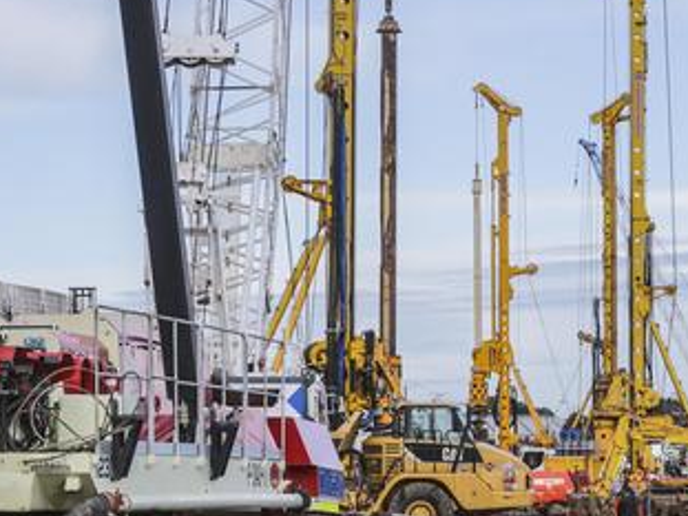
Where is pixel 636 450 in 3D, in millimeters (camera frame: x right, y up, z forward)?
(7872, -5190, 56876)

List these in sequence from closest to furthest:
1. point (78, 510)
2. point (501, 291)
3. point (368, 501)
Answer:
1. point (78, 510)
2. point (368, 501)
3. point (501, 291)

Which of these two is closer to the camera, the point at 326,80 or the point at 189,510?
the point at 189,510

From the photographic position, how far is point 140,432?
12719mm

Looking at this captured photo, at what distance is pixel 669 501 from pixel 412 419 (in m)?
24.4

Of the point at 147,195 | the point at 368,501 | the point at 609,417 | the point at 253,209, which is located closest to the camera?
the point at 147,195

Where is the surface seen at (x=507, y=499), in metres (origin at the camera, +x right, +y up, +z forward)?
(2.84, -4.19, 36.57)

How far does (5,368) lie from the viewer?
41.0 ft

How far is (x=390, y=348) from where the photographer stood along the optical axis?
41891mm

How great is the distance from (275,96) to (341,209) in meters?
9.26

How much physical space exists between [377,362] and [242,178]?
372 inches

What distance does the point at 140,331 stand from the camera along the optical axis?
14.7 m

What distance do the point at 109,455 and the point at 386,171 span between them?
3078 centimetres

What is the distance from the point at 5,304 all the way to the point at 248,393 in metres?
1.93

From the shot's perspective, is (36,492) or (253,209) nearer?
(36,492)

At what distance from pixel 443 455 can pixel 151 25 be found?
24.0m

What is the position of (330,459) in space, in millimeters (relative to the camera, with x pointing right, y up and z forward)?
(-109, -1653, 17276)

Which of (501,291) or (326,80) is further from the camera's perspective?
(501,291)

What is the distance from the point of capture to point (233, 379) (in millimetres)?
17483

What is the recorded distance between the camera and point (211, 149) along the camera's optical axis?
43.4m

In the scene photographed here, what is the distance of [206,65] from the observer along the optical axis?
132 ft

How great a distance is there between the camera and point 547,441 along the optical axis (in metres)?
73.1

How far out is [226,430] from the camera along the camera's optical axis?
13758mm
